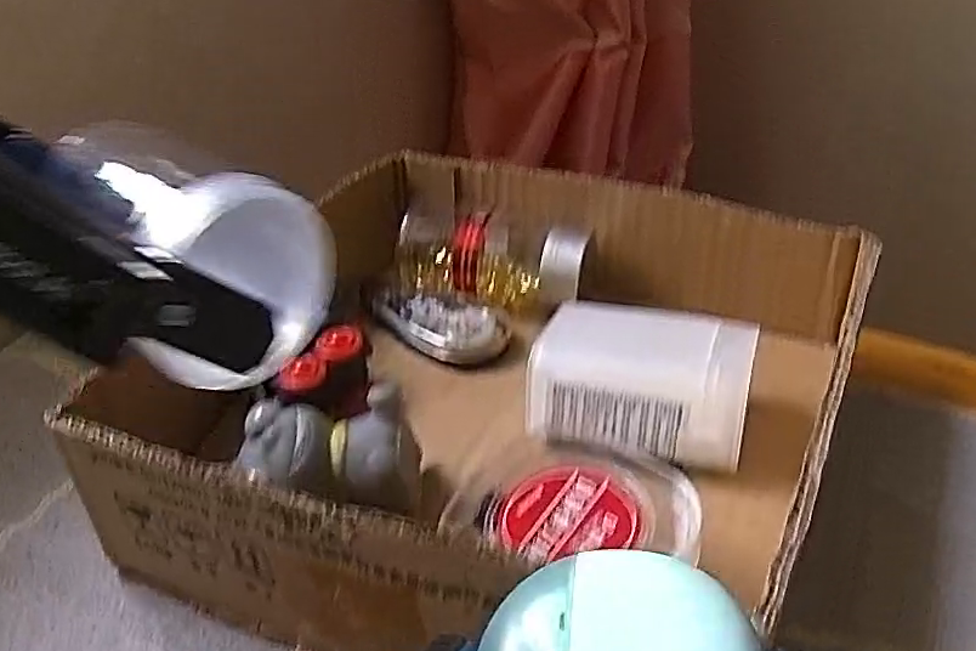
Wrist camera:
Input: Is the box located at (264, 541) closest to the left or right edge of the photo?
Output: left
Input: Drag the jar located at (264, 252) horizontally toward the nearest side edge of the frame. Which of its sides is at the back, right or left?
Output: right
